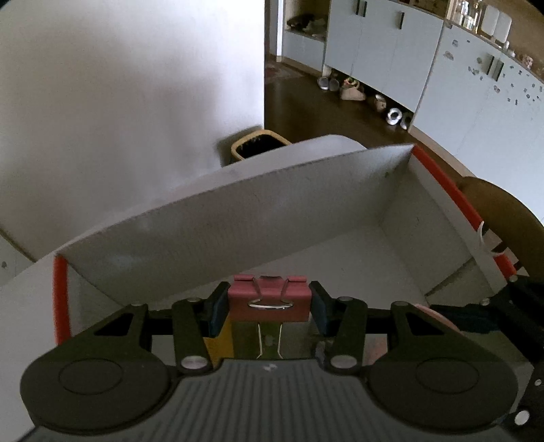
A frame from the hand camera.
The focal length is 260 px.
Operator: Straight-line distance, pixel (439, 202) to pixel (193, 172) (cm)? A rough figure will do.
Robot: 106
Operator: what is distance of pixel (439, 202) to the camera
Answer in cm. A rough figure will do.
Robot: 17
Operator: Camera-wise, pixel (193, 172) or pixel (240, 372), which is closer?
Robot: pixel (240, 372)
Operator: If I'm looking through this camera, how far away is pixel (386, 247) (cm)? A rough figure will do.
Robot: 24
Operator: Calculate the distance from pixel (386, 247) to pixel (71, 278). Answer in cm. A rough figure will do.
Robot: 26
